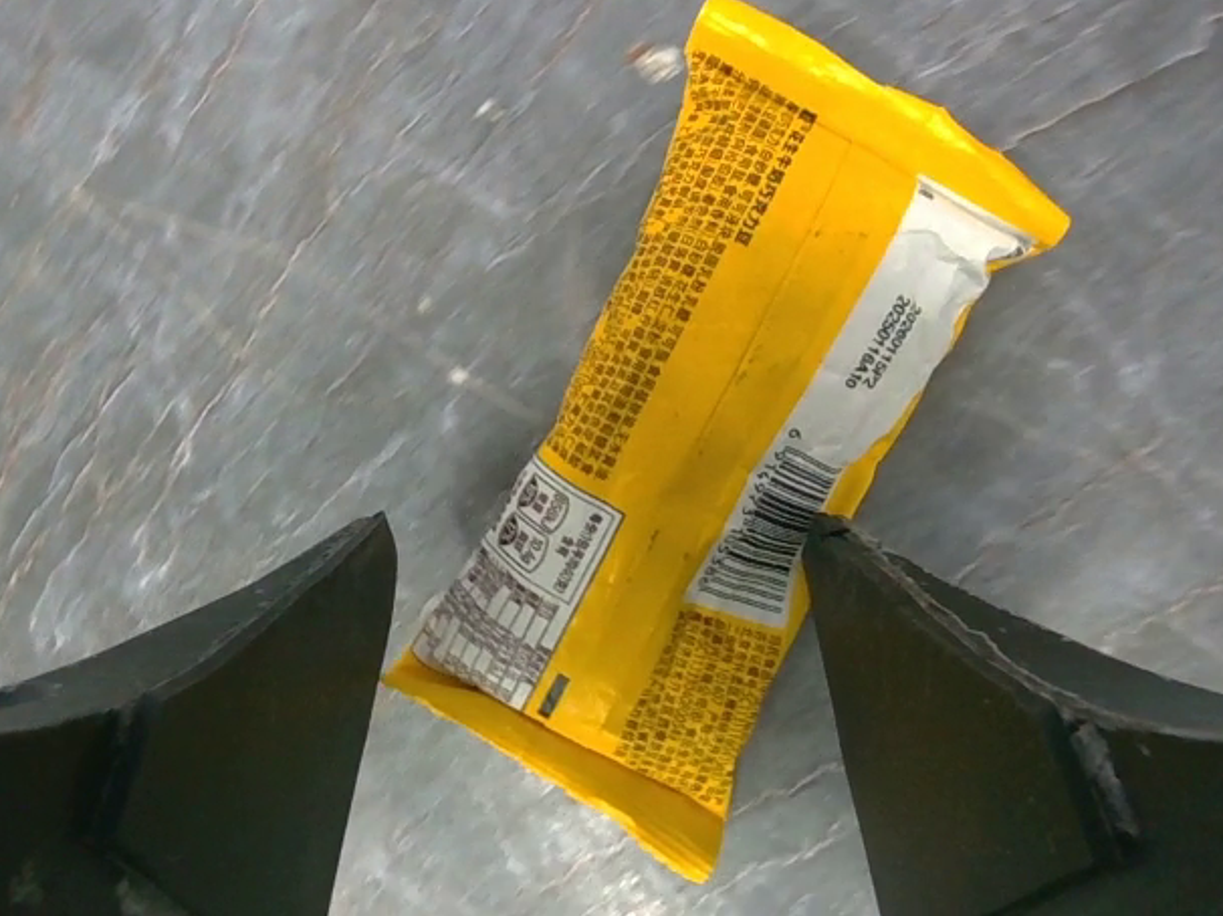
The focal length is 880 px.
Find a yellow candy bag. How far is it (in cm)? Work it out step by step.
Location: (834, 222)
Edge pixels: (526, 765), (899, 92)
Size in the image = sqrt((899 - 526)^2 + (765 - 92)^2) = 769 px
True size ≈ 11.8 cm
Distance = focal length * true size / size in the image = 880 * 11.8 / 769 = 13.5 cm
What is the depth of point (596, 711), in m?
0.139
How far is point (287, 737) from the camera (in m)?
0.100
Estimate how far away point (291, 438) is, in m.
0.181
